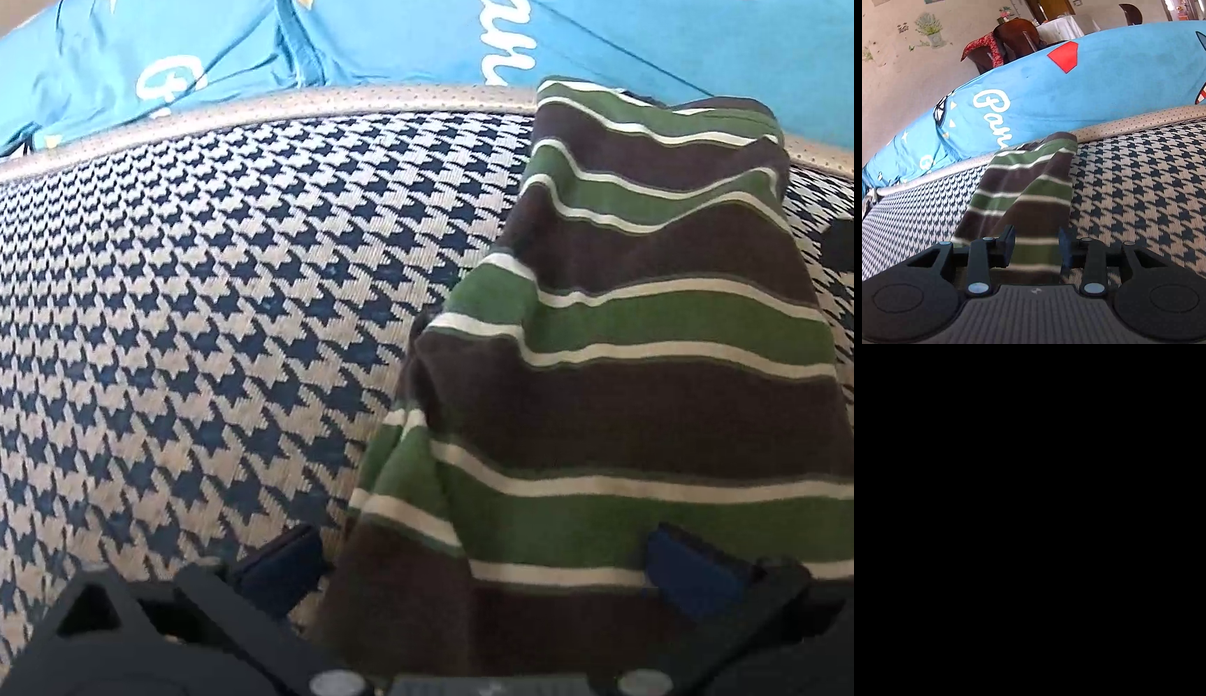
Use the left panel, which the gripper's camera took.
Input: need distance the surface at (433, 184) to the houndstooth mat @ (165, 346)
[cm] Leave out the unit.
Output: 15.9
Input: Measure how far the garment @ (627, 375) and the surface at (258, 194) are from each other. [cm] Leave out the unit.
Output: 23.1
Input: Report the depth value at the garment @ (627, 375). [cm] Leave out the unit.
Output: 16.1
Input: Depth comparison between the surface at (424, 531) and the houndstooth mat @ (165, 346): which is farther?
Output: houndstooth mat @ (165, 346)
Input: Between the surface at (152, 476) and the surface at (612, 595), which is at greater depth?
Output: surface at (152, 476)
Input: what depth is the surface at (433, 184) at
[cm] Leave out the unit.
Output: 27.4
